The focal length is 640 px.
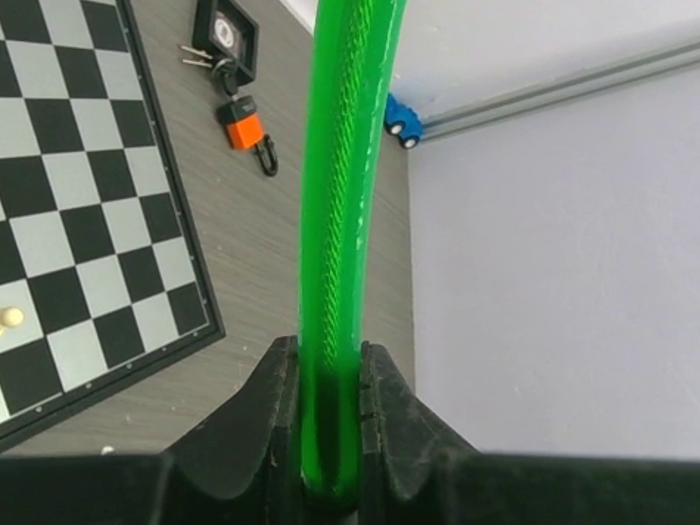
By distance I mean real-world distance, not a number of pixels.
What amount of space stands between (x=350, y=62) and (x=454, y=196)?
2.956ft

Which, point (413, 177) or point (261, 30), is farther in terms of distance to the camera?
point (413, 177)

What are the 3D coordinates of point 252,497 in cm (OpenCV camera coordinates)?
(-0.9, 2.2, 5.7)

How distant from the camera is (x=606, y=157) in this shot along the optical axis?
0.883 m

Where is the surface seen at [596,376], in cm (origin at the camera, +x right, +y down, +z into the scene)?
(30.9, 14.4, 80.1)

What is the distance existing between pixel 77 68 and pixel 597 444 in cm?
70.1

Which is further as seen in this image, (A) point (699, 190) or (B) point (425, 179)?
(B) point (425, 179)

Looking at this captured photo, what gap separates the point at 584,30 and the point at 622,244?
0.281 meters

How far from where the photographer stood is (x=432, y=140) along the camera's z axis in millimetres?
1023

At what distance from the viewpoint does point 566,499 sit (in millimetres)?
33

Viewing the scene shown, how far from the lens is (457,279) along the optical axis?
0.930 m

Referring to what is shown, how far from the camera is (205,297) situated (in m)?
0.503

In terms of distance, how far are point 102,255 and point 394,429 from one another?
1.218 feet

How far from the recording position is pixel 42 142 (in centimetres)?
39.4

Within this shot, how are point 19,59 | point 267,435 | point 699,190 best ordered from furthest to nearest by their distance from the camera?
point 699,190 → point 19,59 → point 267,435

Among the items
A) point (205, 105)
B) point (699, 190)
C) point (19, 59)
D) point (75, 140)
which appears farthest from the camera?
point (699, 190)

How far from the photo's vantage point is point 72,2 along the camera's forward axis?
0.437 m

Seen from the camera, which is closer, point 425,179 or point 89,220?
point 89,220

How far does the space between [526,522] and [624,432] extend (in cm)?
82.5

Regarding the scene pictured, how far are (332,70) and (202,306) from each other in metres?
0.426

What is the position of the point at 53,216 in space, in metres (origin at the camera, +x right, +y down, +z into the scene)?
(-0.184, -0.029, 0.391)

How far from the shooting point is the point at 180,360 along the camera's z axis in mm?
467

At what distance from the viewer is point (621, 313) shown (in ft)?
2.658
